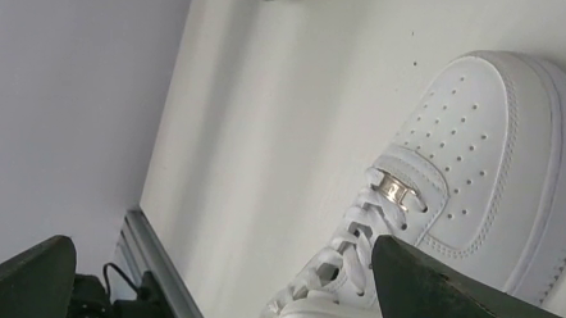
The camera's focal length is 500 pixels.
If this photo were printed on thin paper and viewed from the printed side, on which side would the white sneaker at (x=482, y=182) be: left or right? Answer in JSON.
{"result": "right"}
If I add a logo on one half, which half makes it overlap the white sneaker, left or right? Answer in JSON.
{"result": "right"}
